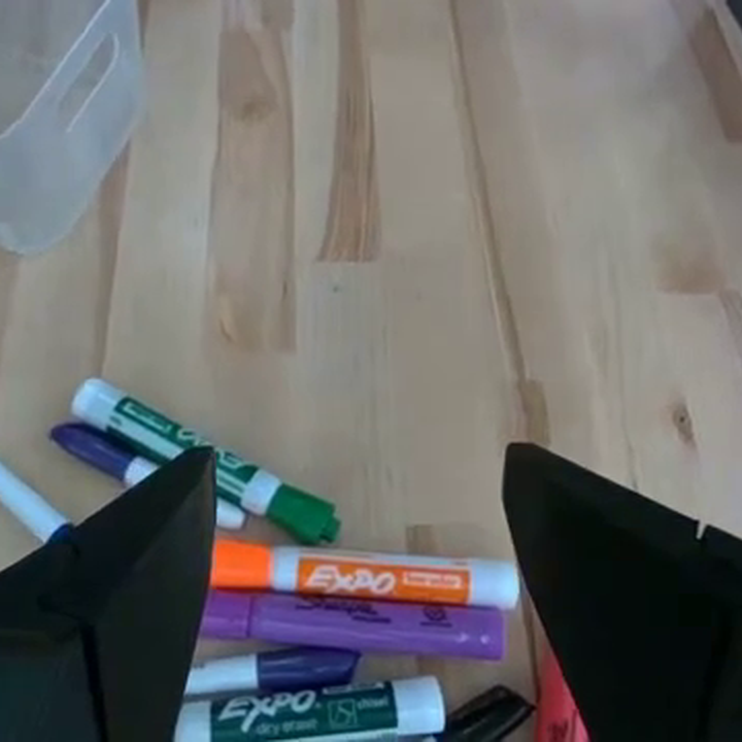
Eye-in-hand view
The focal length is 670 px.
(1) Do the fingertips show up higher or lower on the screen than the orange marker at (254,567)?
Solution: Higher
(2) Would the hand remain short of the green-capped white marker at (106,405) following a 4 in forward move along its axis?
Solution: Yes
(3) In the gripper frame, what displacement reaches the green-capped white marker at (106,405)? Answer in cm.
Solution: Left: 9.5 cm, down: 5.6 cm, forward: 15.6 cm
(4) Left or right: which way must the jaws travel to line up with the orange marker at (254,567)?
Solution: Left
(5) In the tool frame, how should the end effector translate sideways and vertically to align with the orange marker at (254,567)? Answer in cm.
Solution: Left: 3.2 cm, down: 10.3 cm
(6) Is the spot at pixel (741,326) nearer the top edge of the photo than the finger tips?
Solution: Yes
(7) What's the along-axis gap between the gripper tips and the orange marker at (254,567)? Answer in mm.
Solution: 112 mm
